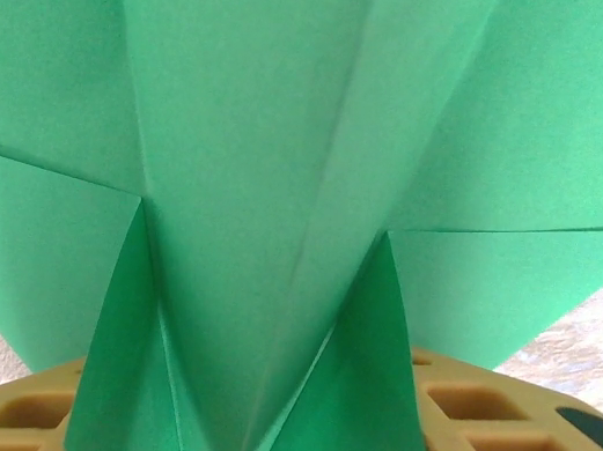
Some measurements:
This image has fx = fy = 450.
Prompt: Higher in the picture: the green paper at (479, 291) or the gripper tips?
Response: In the picture, the green paper at (479, 291) appears higher than the gripper tips.

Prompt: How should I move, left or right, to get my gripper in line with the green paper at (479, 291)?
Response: Relative to the end effector, the green paper at (479, 291) falls on the right.

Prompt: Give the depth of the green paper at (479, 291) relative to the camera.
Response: The green paper at (479, 291) sits 87mm from the camera.

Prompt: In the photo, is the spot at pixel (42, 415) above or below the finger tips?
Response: The spot at pixel (42, 415) appears below the finger tips in the photo.

